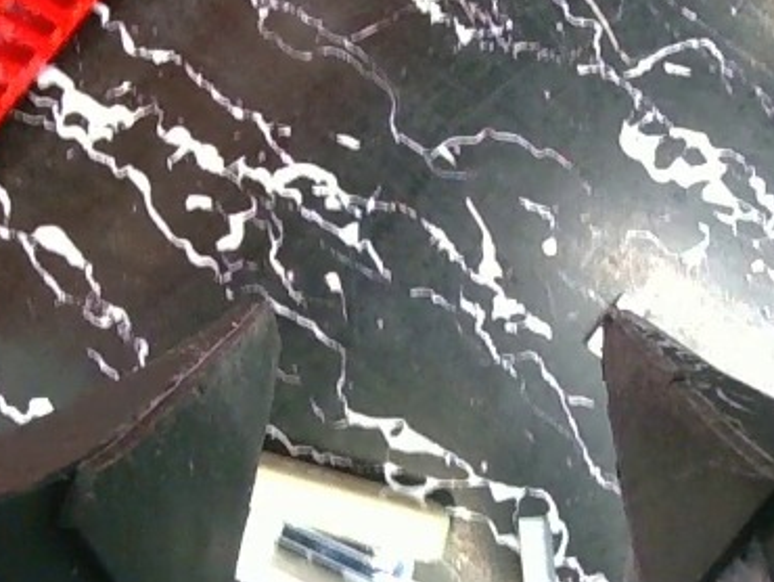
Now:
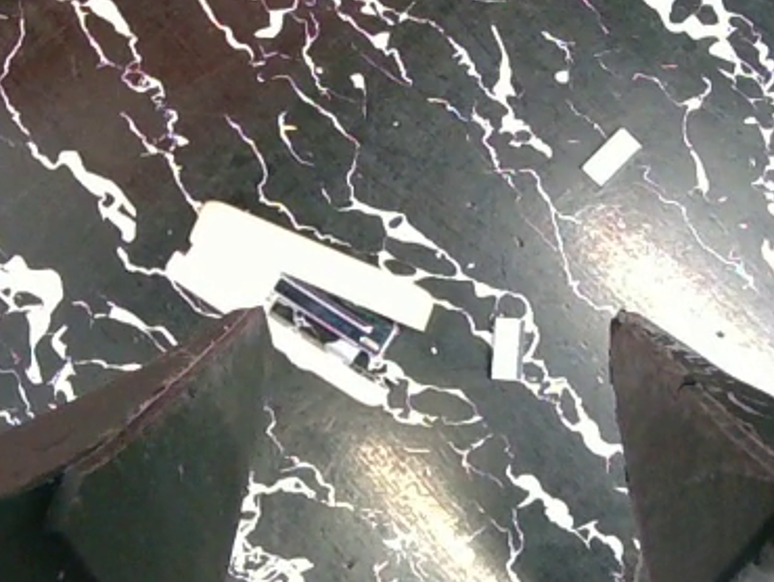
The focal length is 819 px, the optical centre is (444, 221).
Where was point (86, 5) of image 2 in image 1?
[34, 237]
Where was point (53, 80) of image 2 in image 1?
[10, 324]
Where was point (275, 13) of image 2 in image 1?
[234, 218]
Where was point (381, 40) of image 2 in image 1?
[351, 233]
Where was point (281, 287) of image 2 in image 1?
[286, 533]
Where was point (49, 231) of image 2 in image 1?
hidden
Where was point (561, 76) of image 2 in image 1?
[549, 246]
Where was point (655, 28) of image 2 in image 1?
[640, 179]
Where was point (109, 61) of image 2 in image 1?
[67, 296]
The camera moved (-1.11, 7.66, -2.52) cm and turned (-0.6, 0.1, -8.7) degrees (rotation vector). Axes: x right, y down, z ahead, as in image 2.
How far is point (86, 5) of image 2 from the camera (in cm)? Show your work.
In image 1: (34, 237)
Lens distortion: small
Corrected for the turn = (34, 237) rotated by (0.6, -0.1, 8.7) degrees = (35, 166)
Disparity in y = 166 - 5 = 161 px
Pixels from centre = 166 - 221 = -55 px
Depth = (focal length · move down - pixels from centre · move ahead) / disparity = (819 · 7.66 - (-55) · (-2.52)) / 161 = (6273.54 - 138.6) / 161 = 6134.94 / 161 = 38.1 cm
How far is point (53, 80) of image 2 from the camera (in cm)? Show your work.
In image 1: (10, 324)
Lens distortion: small
Corrected for the turn = (10, 324) rotated by (0.6, -0.1, 8.7) degrees = (-1, 249)
Disparity in y = 249 - 80 = 169 px
Pixels from centre = 249 - 221 = 28 px
Depth = (focal length · move down - pixels from centre · move ahead) / disparity = (819 · 7.66 - 28 · (-2.52)) / 169 = (6273.54 - (-70.56)) / 169 = 6344.1 / 169 = 37.5 cm
